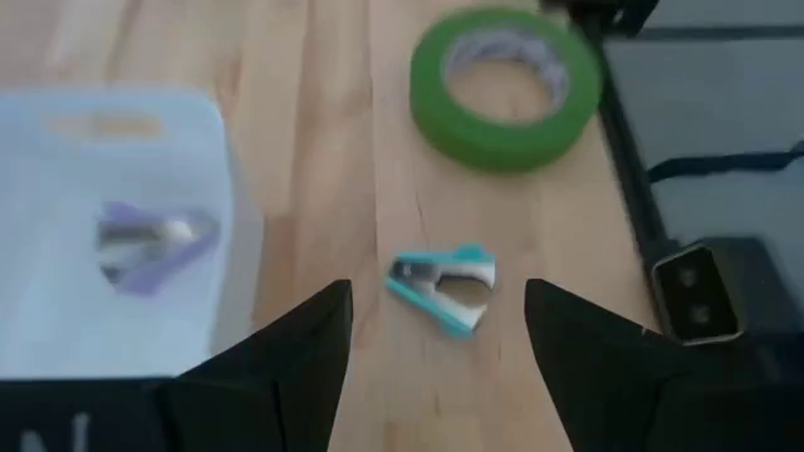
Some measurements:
which way from the white bin at column 82, row 330 is the gripper in the image, left or right? Return JSON. Answer: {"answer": "right"}
Which side of the white bin at column 82, row 330 is the teal staple remover at column 422, row 268 on in the image, left or right? Return JSON. Answer: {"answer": "right"}
The gripper should line up with the white bin at column 82, row 330. Does that mean moving down or up in the image? Return JSON. Answer: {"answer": "down"}
